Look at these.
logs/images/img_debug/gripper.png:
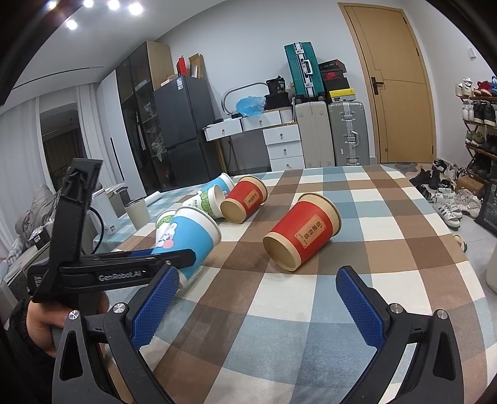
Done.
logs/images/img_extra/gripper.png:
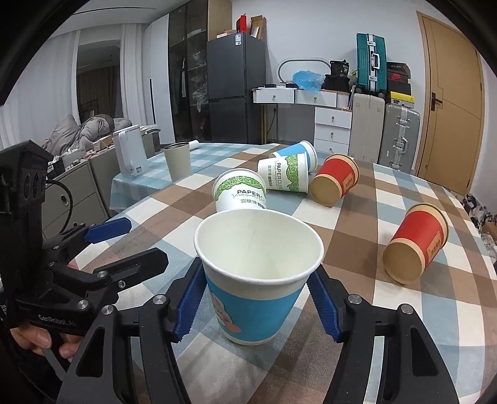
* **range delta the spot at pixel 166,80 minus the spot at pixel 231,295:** 1.96 m
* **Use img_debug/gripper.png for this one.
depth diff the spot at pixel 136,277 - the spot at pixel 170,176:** -2.27 m
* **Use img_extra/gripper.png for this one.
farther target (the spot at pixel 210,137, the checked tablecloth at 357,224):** the spot at pixel 210,137
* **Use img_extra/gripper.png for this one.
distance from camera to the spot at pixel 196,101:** 2.09 m
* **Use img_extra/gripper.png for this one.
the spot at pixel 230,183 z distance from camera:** 0.23 m
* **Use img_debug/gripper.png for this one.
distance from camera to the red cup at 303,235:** 0.20 m
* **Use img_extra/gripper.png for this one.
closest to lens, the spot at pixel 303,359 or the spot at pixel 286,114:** the spot at pixel 303,359
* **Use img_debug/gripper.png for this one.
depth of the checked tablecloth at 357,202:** 0.34 m
